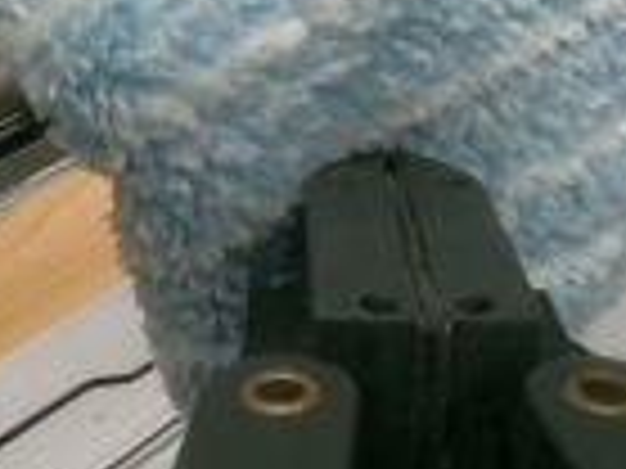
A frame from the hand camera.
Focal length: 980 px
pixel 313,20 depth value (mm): 96
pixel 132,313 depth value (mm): 417
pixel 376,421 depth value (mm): 81
